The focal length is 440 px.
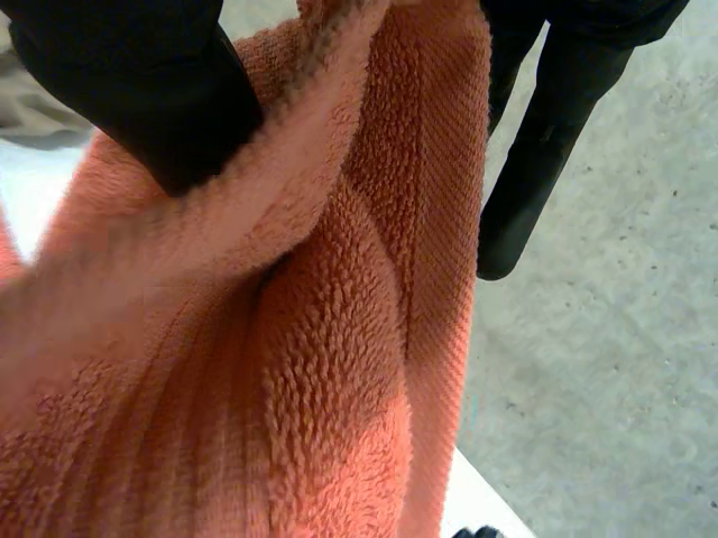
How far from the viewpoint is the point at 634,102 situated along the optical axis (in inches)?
21.26

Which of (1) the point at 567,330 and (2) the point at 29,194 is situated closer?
(2) the point at 29,194

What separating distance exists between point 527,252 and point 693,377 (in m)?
0.245

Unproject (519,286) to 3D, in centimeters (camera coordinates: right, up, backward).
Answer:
(22.8, -2.9, -61.0)

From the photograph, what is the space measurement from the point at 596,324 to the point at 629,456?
0.580 feet

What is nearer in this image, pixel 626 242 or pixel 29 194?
pixel 29 194

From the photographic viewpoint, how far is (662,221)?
53.6cm

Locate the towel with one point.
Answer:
(281,336)

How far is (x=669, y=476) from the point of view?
55.2 cm

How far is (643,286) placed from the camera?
549 mm

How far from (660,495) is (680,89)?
0.505 m

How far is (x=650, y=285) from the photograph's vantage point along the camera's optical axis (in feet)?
1.793

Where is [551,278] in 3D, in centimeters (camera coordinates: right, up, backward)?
(26.4, -1.8, -59.3)

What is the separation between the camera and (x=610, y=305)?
56.6cm

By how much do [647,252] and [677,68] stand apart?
0.220 metres

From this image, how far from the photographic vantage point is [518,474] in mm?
628

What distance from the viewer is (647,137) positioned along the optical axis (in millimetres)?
536
